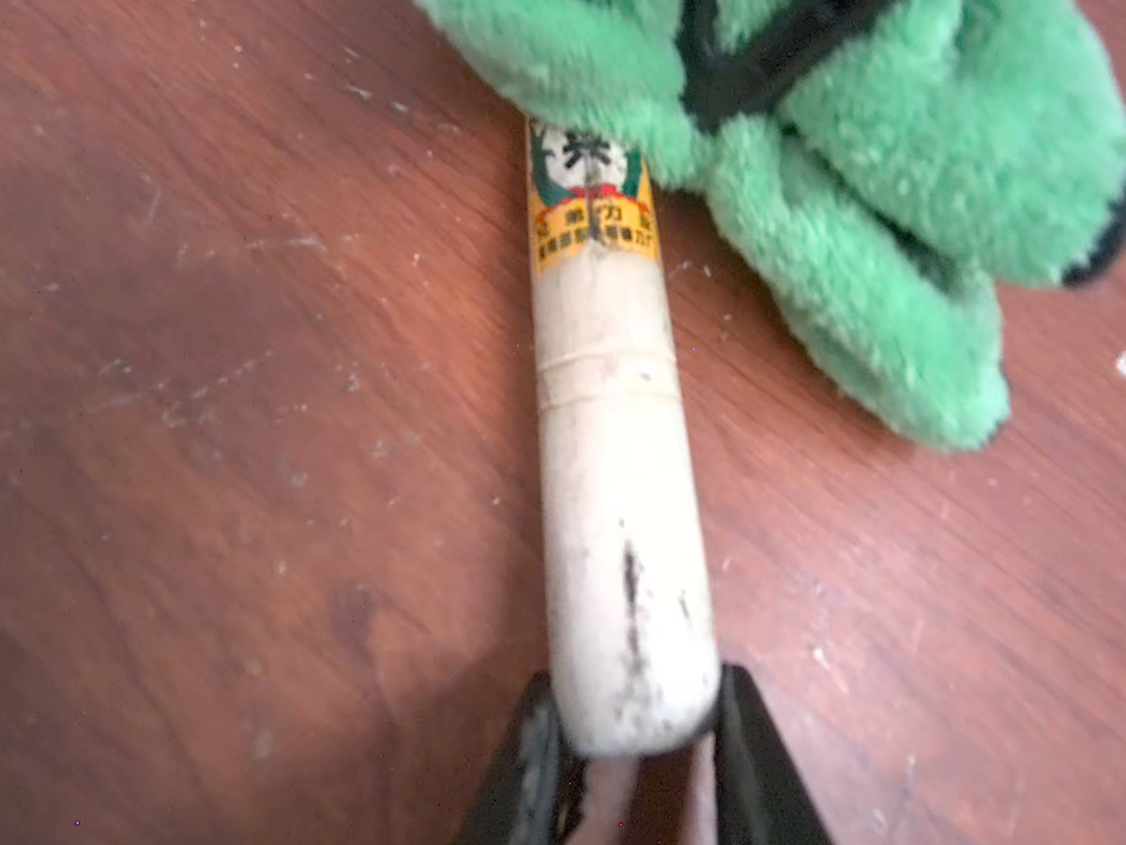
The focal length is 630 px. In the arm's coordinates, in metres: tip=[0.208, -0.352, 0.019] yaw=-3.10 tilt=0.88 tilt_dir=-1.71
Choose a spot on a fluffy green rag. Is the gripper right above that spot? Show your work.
Fluffy green rag: at (935, 169)
Spot straight below the gripper: (643, 689)
Gap right in the picture ~ 0.034 m
Gap up in the picture ~ 0.062 m
Picture right, in the arm's axes = (cos(yaw), sin(yaw)) = (cos(-3.10), sin(-3.10)) = (-0.999, -0.042)
Picture up, in the arm's axes = (-sin(yaw), cos(yaw)) = (0.042, -0.999)
Move = gap right * picture right + gap up * picture up = 0.034 * (-0.999, -0.042) + 0.062 * (0.042, -0.999) = (-0.031, -0.063) m
Target = tip + move = (0.208, -0.352) + (-0.031, -0.063) = (0.177, -0.415) m
Distance to move = sqrt((-0.031)**2 + (-0.063)**2) = 0.070 m
Lined up (within 0.02 m)? 0.070 >= 0.02, so no
